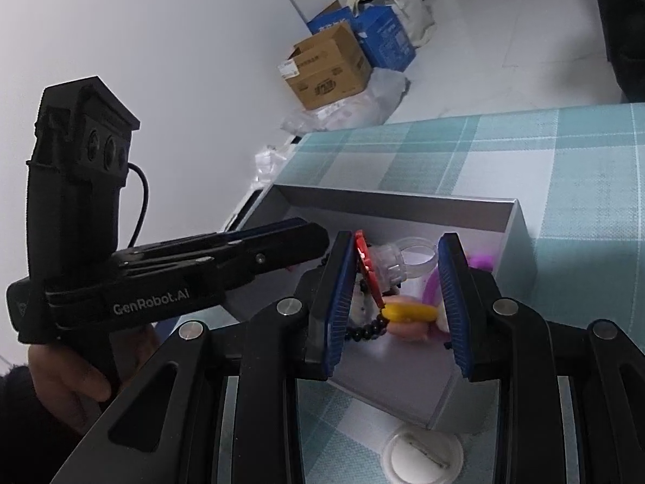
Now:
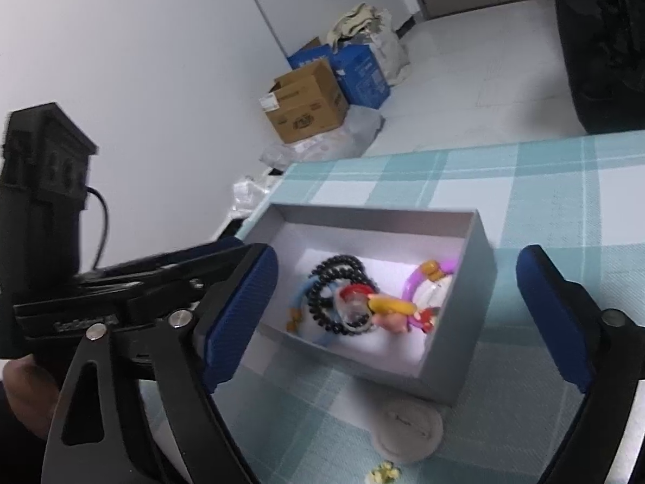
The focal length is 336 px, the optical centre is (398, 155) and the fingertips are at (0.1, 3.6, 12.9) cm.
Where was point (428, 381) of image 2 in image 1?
[449, 404]
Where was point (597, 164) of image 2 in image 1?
out of view
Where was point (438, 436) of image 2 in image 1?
[457, 467]
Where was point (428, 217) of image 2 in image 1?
[461, 206]
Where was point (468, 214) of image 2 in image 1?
[507, 204]
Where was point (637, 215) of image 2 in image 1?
out of view
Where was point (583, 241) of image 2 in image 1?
[638, 233]
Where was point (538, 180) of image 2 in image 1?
[582, 154]
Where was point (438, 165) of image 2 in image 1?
[466, 133]
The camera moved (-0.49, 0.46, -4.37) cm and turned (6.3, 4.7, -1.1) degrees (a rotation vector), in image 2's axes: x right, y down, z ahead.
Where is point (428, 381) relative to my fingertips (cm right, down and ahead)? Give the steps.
Match in image 1: (449, 404)
Lens distortion: too large to triangulate
Estimated depth ≈ 11.9 cm
Right of the camera ≈ 1.3 cm
Down from the camera ≈ 9.6 cm
From the fingertips = (right, down, depth) - fingertips = (1.3, 9.6, 11.9) - (0.1, 3.6, 12.9) = (1.2, 6.0, -1.0) cm
Would closing now pinch that exact spot? no
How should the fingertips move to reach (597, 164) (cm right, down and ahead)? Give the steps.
Match in image 1: out of view, so can't triangulate
Estimated depth ≈ 24.0 cm
Right of the camera ≈ 16.3 cm
Down from the camera ≈ 0.8 cm
From the fingertips = (right, down, depth) - fingertips = (16.3, 0.8, 24.0) - (0.1, 3.6, 12.9) = (16.2, -2.8, 11.1) cm
Would closing now pinch that exact spot? no
